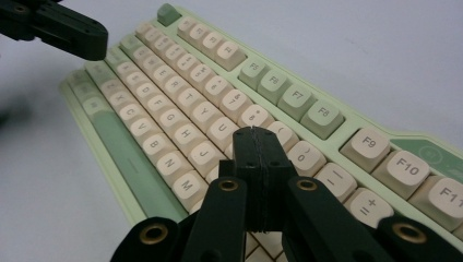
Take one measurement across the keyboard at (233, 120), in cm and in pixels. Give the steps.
True size ≈ 25.2 cm
Endpoints: (69, 107), (435, 138)
Size in pixels = √((435 - 69)² + (138 - 107)²) = 367 px
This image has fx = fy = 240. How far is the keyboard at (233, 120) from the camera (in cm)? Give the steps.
Depth = focal length · true size / size in pixels = 240 · 25.2 / 367 = 16.5 cm
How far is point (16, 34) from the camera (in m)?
0.150
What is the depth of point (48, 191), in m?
0.180
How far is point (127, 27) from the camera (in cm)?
29.4
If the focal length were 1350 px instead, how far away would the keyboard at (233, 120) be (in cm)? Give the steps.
Depth = focal length · true size / size in pixels = 1350 · 25.2 / 367 = 92.7 cm
